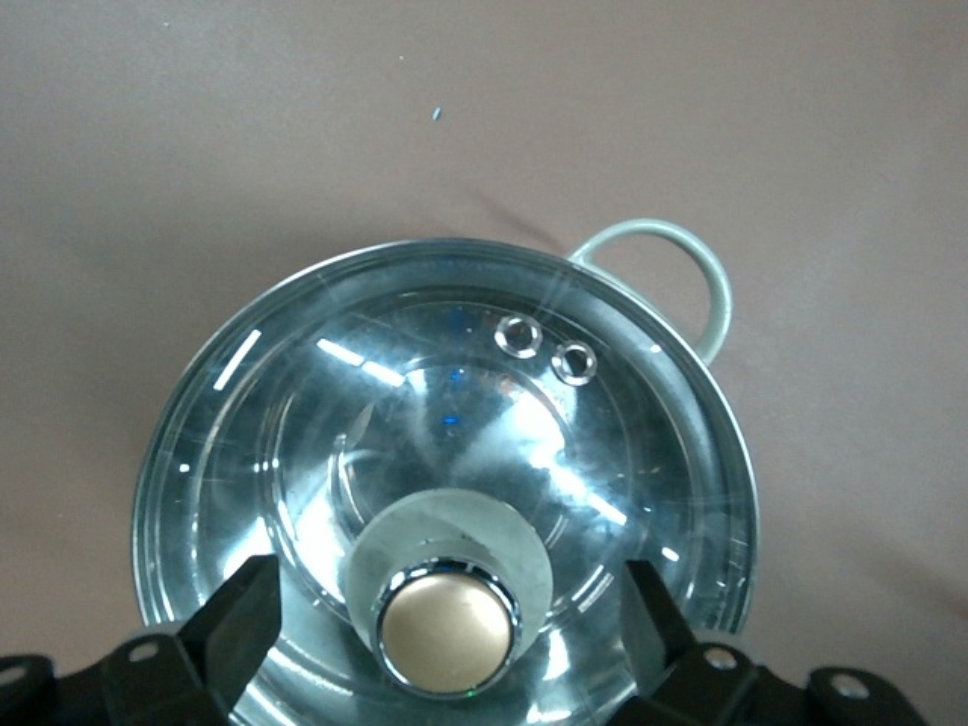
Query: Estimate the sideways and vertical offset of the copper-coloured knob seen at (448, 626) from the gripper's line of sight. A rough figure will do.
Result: 1 millimetre to the left, 12 millimetres down
